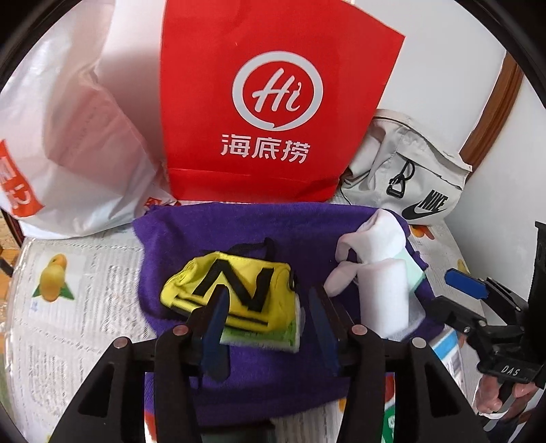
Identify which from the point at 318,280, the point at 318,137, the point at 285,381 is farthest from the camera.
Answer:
the point at 318,280

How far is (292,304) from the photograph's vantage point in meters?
0.169

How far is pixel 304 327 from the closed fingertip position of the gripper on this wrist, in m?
0.091

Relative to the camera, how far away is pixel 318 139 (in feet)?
0.684

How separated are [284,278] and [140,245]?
0.551 feet

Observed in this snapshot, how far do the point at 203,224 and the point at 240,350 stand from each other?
0.133 m

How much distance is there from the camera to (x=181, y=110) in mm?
163

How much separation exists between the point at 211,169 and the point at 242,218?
68 mm

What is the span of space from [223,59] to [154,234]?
0.577 feet

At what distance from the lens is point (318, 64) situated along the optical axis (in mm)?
138

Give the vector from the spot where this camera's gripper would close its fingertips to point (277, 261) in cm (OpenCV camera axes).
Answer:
(1.0, -0.7, 10.5)

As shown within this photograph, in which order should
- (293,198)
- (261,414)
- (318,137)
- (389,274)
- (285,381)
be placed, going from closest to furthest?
1. (261,414)
2. (285,381)
3. (389,274)
4. (318,137)
5. (293,198)

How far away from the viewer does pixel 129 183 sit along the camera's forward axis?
7.47 inches

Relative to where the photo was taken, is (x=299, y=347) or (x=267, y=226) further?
(x=267, y=226)

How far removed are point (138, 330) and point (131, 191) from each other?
149mm

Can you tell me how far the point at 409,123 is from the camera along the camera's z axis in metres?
0.210

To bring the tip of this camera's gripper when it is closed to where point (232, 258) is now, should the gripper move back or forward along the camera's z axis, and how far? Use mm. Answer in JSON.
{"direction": "forward", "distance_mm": 63}

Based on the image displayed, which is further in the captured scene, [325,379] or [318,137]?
[318,137]

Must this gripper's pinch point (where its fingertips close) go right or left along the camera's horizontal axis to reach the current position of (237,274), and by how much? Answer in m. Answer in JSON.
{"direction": "left", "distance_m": 0.027}

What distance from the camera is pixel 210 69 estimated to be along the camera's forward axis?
13.3cm

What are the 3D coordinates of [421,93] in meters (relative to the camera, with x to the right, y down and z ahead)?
(0.306, -0.289, 0.262)

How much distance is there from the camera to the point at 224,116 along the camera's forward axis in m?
0.176

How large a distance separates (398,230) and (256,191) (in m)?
0.186

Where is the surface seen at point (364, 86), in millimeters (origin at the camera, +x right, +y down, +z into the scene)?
(97, -154, 156)

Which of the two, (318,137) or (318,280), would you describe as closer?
(318,137)

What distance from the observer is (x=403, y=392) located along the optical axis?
0.049m

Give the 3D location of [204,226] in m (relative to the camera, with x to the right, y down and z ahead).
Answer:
(-0.069, -0.011, 0.218)
